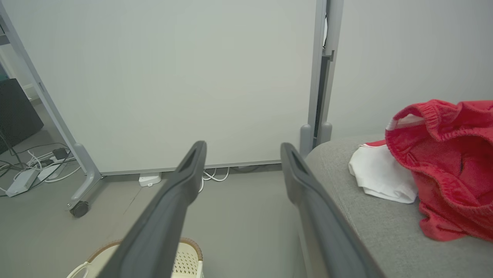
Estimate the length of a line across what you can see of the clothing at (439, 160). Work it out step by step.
Physical span ~ 16.7 cm
Opposite edges: (439, 100), (439, 240)
Span in the image = 240 - 100 = 140 px
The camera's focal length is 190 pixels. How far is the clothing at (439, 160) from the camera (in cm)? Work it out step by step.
Distance from the camera = focal length * physical span / span in the image = 190 * 16.7 / 140 = 22.7 cm
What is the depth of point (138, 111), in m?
0.701
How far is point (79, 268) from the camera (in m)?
0.409
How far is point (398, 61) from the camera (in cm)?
59.1
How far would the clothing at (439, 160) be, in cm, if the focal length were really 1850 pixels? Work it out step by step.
Distance from the camera = focal length * physical span / span in the image = 1850 * 16.7 / 140 = 220.7 cm
